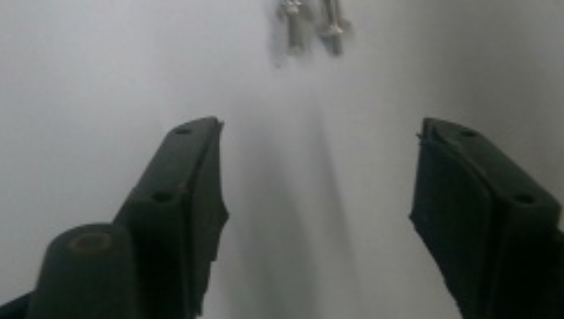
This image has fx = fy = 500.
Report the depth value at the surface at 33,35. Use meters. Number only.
0.127

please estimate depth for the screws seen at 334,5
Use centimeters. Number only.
13.3

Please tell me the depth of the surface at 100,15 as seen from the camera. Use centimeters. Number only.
12.8

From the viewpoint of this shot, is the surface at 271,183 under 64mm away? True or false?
False

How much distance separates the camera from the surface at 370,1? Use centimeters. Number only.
13.5

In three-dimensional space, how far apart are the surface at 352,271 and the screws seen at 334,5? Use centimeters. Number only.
7.2

